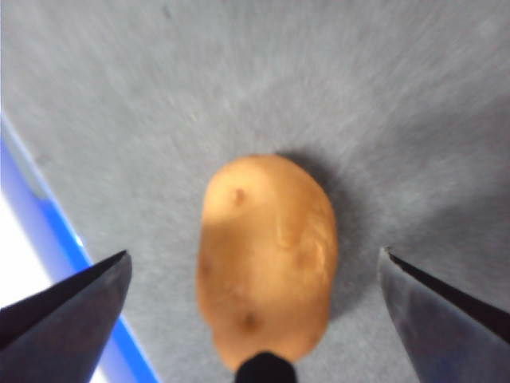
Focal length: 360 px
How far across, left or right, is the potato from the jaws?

right 0.3 cm

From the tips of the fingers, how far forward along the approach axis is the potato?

0.7 cm

